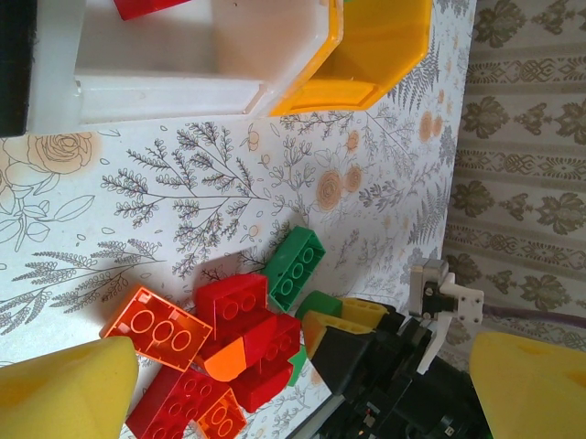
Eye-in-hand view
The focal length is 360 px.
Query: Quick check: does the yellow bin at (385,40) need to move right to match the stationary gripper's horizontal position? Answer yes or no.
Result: No
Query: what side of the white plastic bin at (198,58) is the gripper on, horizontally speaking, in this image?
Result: Right
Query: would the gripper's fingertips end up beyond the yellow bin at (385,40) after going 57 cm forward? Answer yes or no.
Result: Yes
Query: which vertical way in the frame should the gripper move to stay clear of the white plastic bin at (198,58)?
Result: Down
